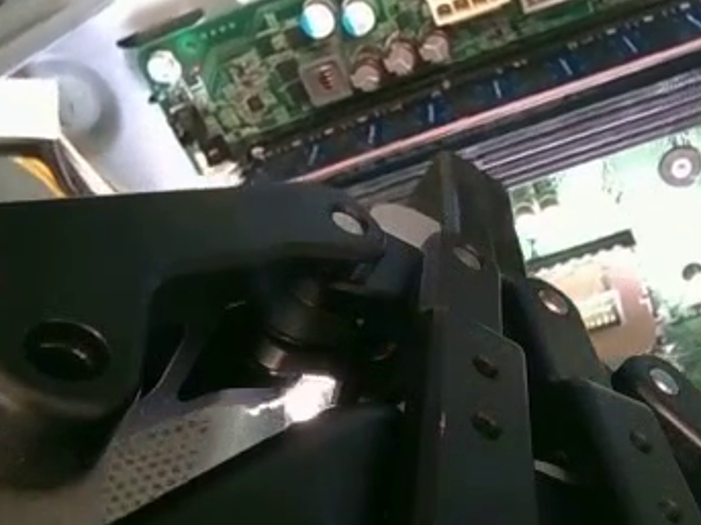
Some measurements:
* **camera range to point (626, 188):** 21.7 cm
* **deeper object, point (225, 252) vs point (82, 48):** point (82, 48)
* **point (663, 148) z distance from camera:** 21.0 cm
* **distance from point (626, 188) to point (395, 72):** 7.4 cm
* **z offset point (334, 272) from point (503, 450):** 3.0 cm
